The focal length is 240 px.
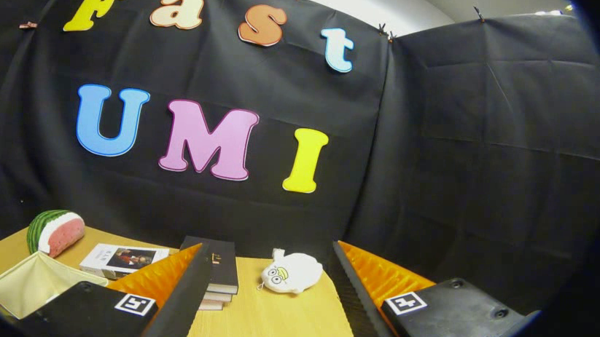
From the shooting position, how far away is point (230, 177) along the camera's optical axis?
0.94 meters

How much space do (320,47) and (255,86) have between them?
15.74 inches

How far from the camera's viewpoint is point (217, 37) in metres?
0.80

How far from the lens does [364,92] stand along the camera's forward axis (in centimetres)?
112.6

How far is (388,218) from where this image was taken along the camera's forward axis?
1130 millimetres

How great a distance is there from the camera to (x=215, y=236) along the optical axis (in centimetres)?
94.5

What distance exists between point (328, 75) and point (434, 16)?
1.23 metres

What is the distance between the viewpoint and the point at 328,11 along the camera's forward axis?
0.97 meters

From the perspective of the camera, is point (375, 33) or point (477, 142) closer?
point (477, 142)

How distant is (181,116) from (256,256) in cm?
77.5

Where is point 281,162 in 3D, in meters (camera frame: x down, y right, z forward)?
(-0.028, -0.077, 1.013)

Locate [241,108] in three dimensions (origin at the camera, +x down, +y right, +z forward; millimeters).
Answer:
(-273, -231, 909)

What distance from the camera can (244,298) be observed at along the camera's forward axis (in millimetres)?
591

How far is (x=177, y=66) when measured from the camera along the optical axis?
77.8 cm

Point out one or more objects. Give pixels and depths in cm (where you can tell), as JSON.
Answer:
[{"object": "watermelon-slice toy", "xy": [55, 231]}, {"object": "pale cream box", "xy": [28, 284]}, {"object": "white plush toy", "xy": [292, 273], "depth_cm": 66.7}, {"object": "thin booklet", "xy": [122, 260], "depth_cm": 50.2}]

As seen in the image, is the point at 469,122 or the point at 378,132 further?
the point at 378,132

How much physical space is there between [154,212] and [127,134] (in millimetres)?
383
